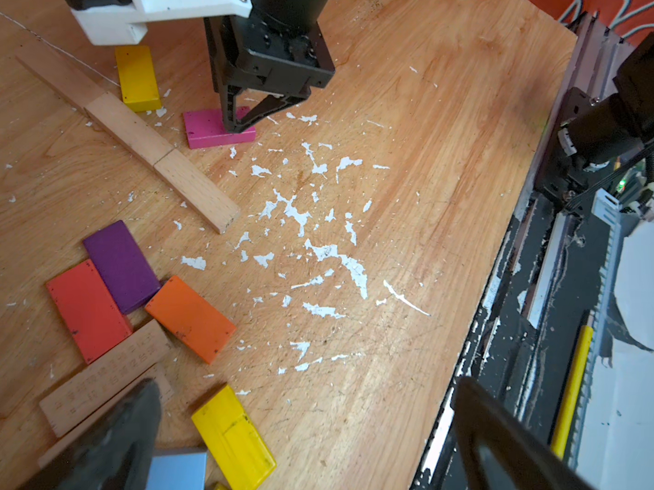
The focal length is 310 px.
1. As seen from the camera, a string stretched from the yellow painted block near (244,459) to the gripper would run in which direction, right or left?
Right
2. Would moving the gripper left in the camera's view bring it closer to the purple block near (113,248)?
Yes
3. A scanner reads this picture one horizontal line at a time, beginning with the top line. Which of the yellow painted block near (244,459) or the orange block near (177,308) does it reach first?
The orange block
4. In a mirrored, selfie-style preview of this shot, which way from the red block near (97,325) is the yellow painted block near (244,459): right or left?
Left
